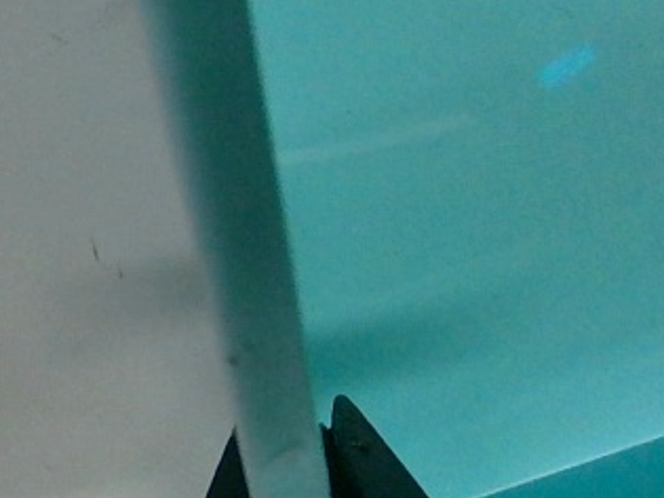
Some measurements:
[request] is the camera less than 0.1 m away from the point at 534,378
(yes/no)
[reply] no
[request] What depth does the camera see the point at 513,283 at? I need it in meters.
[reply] approximately 0.168 m
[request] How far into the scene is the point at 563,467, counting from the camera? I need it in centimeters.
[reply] approximately 19.2 cm
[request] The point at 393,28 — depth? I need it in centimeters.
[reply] approximately 14.2 cm
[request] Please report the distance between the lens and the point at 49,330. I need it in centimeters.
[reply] approximately 16.1 cm
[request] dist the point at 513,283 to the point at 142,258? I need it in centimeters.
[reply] approximately 7.1 cm
